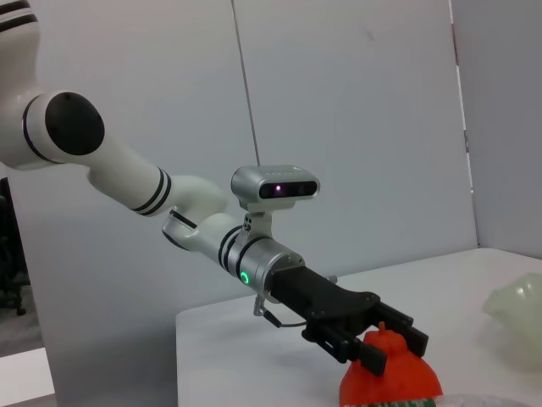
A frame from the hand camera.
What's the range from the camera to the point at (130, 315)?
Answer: Looks like 888 mm.
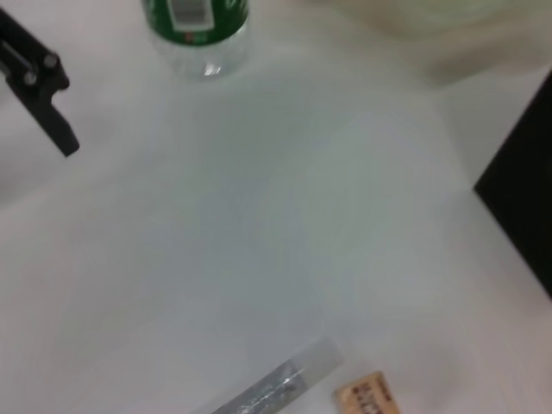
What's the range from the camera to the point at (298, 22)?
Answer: Looks like 347 mm.
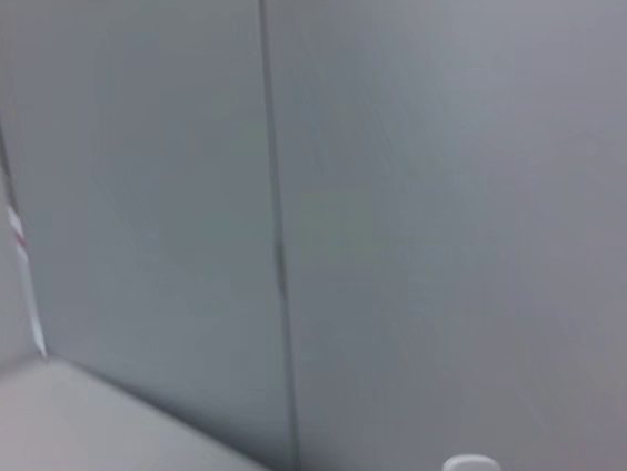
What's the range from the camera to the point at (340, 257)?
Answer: Looks like 549 mm.
